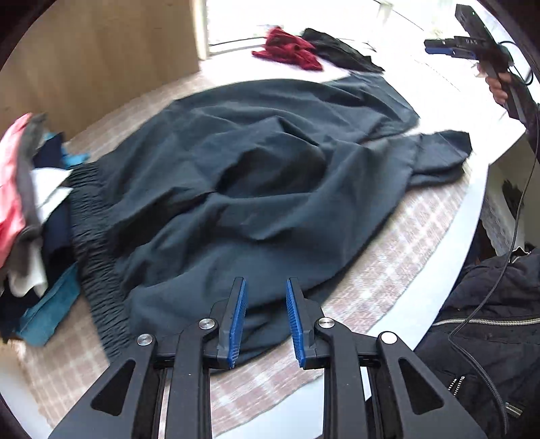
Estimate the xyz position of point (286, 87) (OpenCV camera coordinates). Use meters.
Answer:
(0.035, -0.259, 0.314)

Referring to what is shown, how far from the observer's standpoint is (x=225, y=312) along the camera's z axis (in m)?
0.08

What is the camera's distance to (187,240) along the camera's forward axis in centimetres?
18.0

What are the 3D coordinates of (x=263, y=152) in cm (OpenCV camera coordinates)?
(-0.4, -7.9, 20.5)

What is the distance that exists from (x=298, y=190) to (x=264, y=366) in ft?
0.61

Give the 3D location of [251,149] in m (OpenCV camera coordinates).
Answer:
(-0.016, -0.083, 0.205)

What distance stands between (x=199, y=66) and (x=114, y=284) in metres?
0.51

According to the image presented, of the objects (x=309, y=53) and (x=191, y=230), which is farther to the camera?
(x=309, y=53)

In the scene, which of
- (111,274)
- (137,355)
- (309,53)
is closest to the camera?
(137,355)

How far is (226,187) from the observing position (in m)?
0.21

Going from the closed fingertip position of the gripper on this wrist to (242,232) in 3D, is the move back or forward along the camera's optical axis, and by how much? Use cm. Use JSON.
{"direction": "forward", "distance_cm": 5.6}

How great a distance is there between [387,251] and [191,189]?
0.790 ft

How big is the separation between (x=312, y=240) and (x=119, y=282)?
0.19 m

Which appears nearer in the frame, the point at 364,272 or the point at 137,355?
the point at 137,355

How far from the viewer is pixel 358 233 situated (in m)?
0.21

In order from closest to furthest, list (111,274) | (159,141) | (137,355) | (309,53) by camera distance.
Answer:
(137,355) → (111,274) → (159,141) → (309,53)

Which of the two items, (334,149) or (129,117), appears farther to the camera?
(129,117)

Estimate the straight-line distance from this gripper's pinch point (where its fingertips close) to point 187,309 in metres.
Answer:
0.07

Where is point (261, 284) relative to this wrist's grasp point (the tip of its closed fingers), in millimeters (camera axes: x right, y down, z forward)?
(-5, 13, 44)

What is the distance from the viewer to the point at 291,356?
183mm

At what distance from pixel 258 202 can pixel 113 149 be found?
0.985 ft

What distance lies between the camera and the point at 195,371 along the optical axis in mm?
48

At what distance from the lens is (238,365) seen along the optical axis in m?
0.18

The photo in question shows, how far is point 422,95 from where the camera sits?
460 mm

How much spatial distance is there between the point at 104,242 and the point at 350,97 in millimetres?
453

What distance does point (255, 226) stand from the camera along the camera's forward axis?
187mm

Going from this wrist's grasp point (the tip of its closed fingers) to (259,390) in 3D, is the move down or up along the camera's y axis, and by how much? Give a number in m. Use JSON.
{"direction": "down", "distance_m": 0.132}
